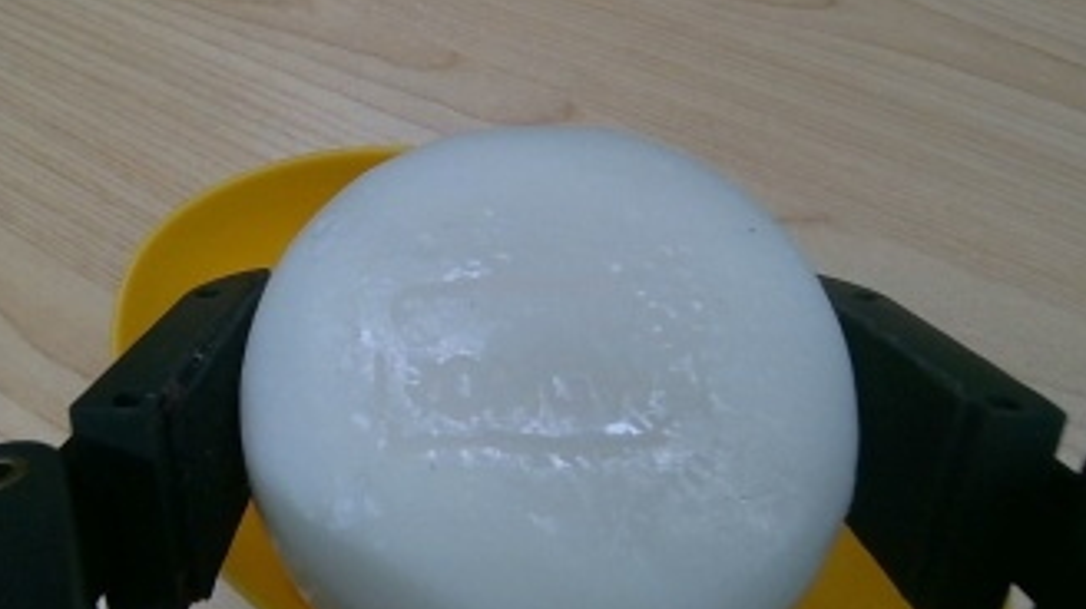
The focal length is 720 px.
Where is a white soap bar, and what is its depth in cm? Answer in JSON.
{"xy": [551, 405], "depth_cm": 6.8}
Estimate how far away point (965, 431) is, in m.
0.067
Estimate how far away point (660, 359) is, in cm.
7.0
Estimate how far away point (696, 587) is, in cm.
6.3
